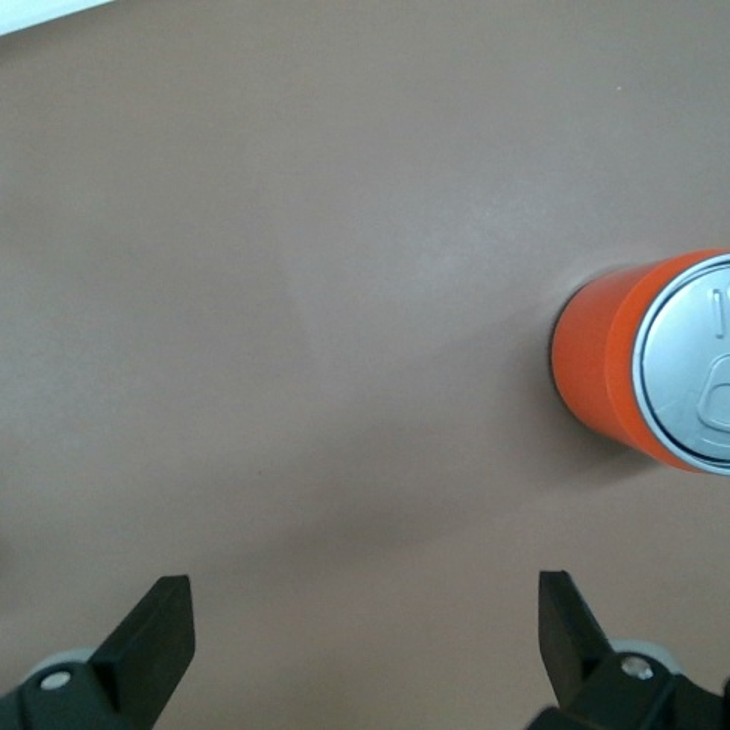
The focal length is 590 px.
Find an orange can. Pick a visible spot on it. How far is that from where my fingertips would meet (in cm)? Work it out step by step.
Where the fingertips would meet: at (366, 581), depth ≈ 16.4 cm
Orange can: at (703, 358), depth ≈ 42.8 cm
Forward = object depth - fingertip depth = 42.8 - 16.4 = 26.4 cm
Right of the fingertips ≈ 22.9 cm
Down from the fingertips ≈ -6.6 cm
Total distance = √(forward² + right² + down²) = √(26.4² + 22.9² + (-6.6)²) = 35.6 cm
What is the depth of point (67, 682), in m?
0.10
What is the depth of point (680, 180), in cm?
61.8
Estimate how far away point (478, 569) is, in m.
0.65
